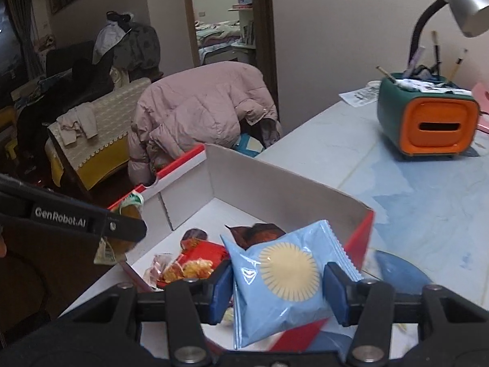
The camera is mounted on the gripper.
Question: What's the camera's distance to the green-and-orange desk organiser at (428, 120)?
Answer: 0.51 m.

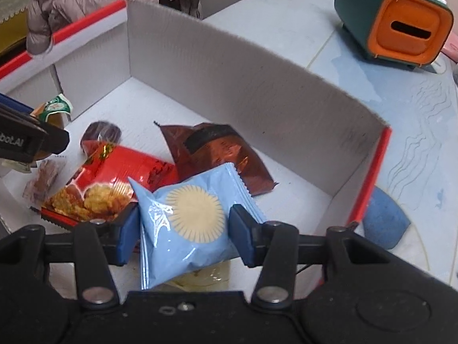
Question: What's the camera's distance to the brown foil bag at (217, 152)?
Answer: 0.22 m.

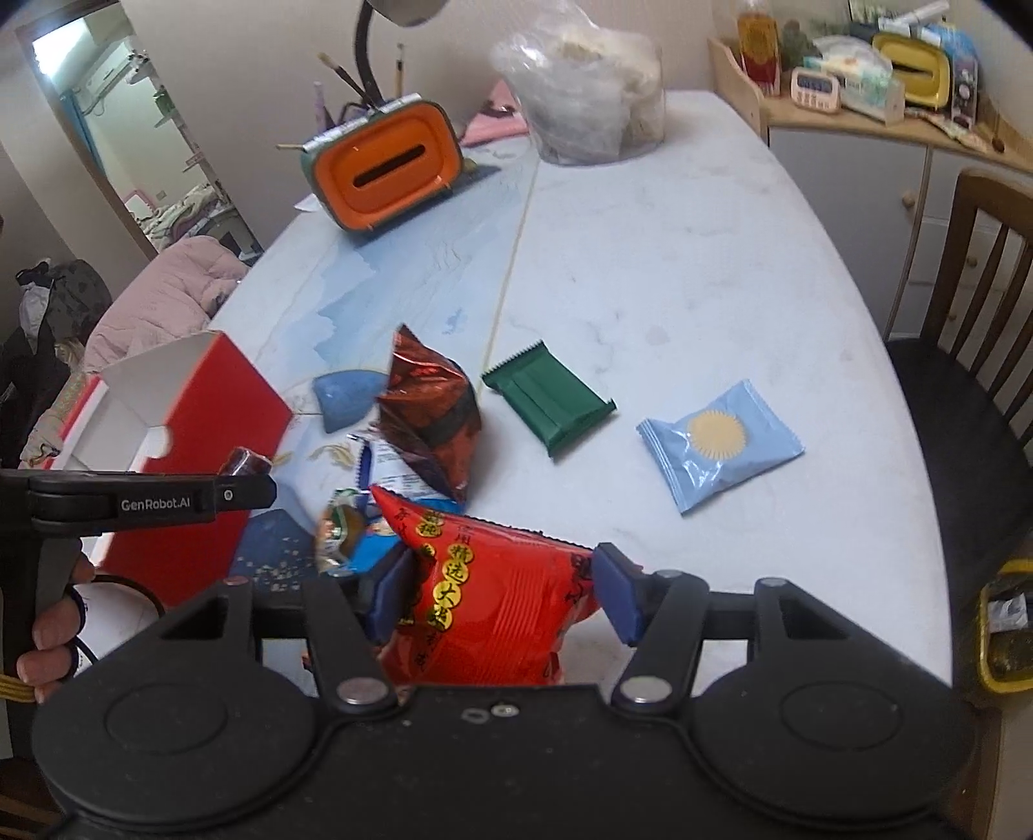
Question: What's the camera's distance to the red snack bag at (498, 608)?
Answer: 0.12 m.

